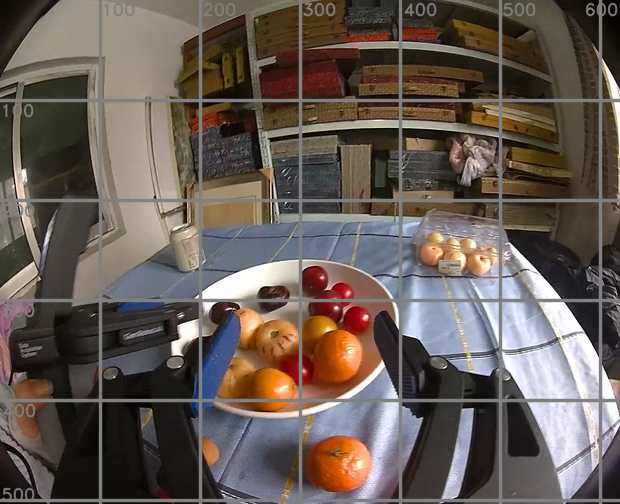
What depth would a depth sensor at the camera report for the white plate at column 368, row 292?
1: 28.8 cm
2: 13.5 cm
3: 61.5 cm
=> 1: 28.8 cm
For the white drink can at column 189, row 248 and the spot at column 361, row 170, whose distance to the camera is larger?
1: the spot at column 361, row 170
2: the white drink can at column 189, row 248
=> 1: the spot at column 361, row 170
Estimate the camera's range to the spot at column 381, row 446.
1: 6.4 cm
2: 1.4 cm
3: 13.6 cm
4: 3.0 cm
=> 3: 13.6 cm
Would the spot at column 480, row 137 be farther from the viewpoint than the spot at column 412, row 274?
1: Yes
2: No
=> 1: Yes
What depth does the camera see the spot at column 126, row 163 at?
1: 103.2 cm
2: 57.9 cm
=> 1: 103.2 cm
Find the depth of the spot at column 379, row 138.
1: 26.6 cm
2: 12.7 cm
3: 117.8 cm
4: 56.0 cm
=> 3: 117.8 cm
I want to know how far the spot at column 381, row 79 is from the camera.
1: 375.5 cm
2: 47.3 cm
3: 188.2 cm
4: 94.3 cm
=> 4: 94.3 cm
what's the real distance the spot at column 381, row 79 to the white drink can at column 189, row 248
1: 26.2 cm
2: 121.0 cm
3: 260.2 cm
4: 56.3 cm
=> 2: 121.0 cm
